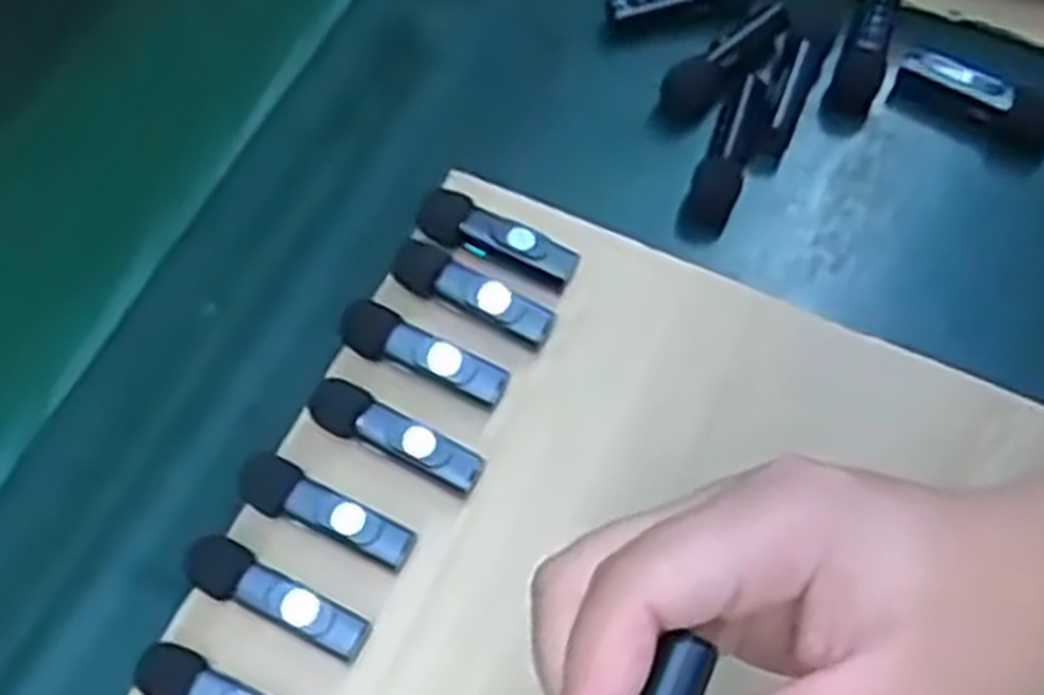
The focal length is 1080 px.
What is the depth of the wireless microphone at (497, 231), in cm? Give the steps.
Opposite edges: (422, 204), (571, 276)
True span across the line of sight: about 6.3 cm
Span in pixels = sqrt((571 - 422)^2 + (276 - 204)^2) = 165 px
Depth = focal length * true span / span in pixels = 1080 * 6.3 / 165 = 41.2 cm
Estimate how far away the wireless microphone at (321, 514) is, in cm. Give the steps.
Opposite edges: (243, 471), (409, 554)
True span across the line of sight: about 6.3 cm
Span in pixels = sqrt((409 - 243)^2 + (554 - 471)^2) = 186 px
Depth = focal length * true span / span in pixels = 1080 * 6.3 / 186 = 36.6 cm
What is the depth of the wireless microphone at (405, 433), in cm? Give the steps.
Opposite edges: (313, 394), (479, 477)
True span across the line of sight: about 6.5 cm
Span in pixels = sqrt((479 - 313)^2 + (477 - 394)^2) = 186 px
Depth = focal length * true span / span in pixels = 1080 * 6.5 / 186 = 37.7 cm
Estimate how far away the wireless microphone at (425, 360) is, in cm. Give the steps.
Opposite edges: (342, 317), (502, 396)
True span across the line of sight: about 6.4 cm
Span in pixels = sqrt((502 - 342)^2 + (396 - 317)^2) = 178 px
Depth = focal length * true span / span in pixels = 1080 * 6.4 / 178 = 38.8 cm
